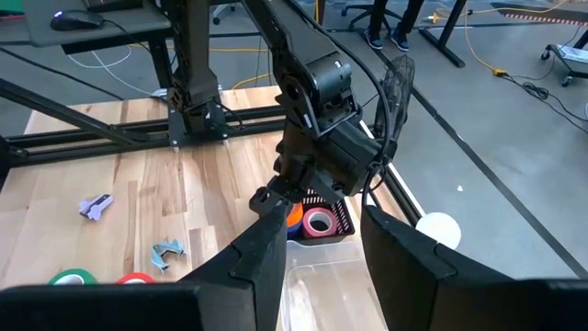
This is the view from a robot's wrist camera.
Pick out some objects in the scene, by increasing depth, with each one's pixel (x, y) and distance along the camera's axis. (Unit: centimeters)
- white round disc: [441, 227]; 40.8 cm
- clear plastic container: [328, 287]; 48.7 cm
- purple plastic clamp: [92, 210]; 51.5 cm
- red tape roll: [316, 222]; 54.6 cm
- black computer mouse: [63, 20]; 80.4 cm

